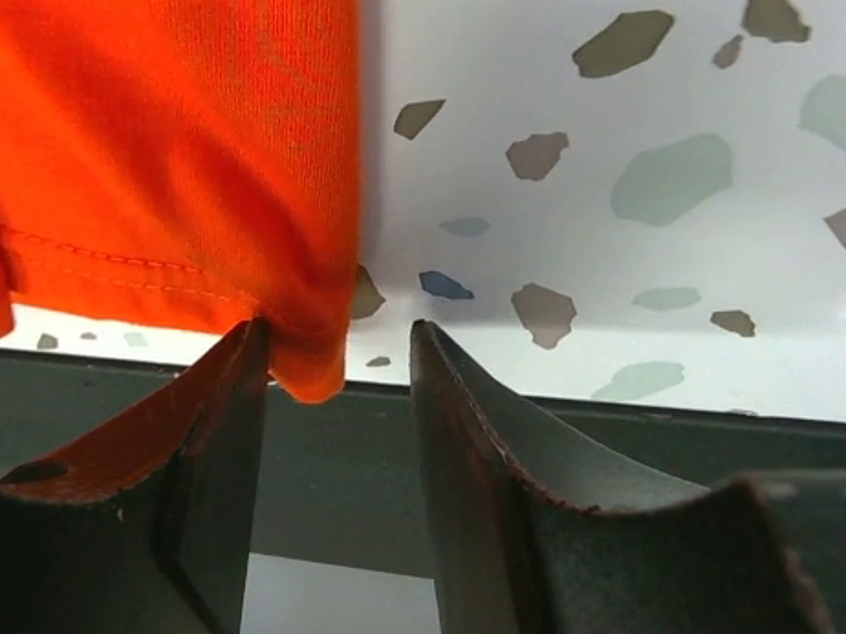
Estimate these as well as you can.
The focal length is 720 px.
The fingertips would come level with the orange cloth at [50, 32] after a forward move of 1.8 centimetres.
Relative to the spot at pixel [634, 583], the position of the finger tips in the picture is higher.
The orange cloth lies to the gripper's left.
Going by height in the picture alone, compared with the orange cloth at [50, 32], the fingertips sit lower.
